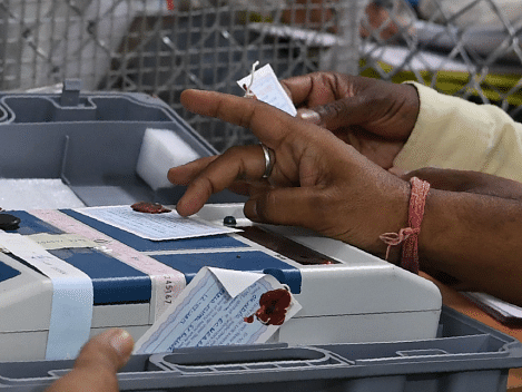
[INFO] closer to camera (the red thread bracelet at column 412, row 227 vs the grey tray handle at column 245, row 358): grey tray handle
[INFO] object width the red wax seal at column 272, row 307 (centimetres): 2.2
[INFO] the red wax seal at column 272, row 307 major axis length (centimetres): 3.4
